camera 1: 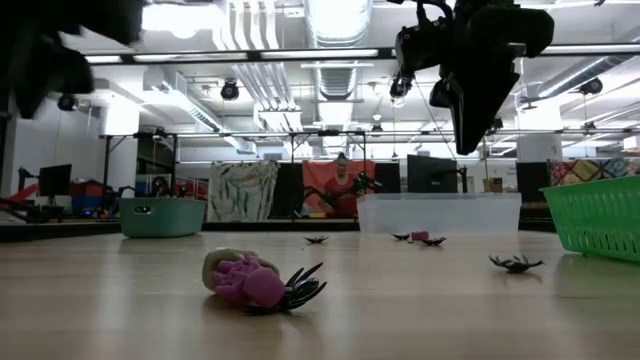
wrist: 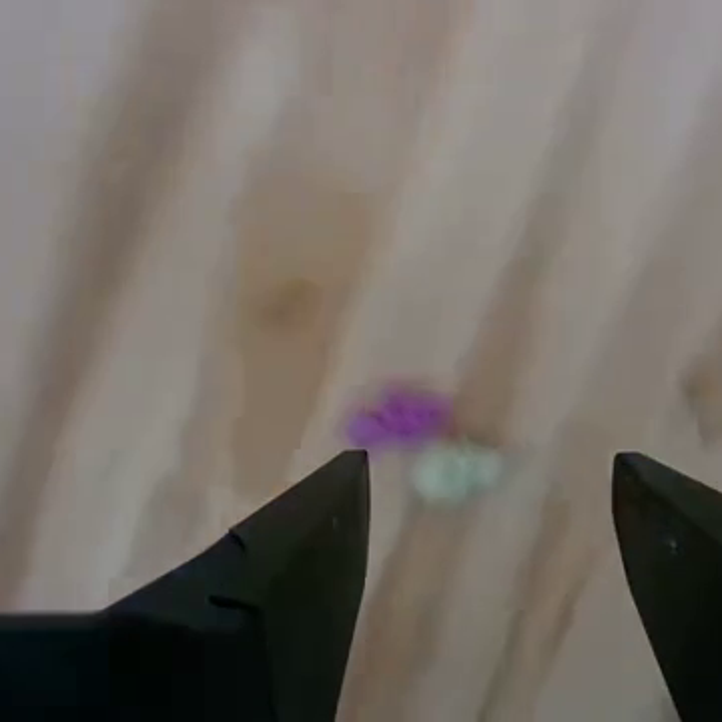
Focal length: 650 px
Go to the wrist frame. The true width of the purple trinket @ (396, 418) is 0.023 m.
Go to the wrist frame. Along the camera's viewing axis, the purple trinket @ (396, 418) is 0.225 m out.
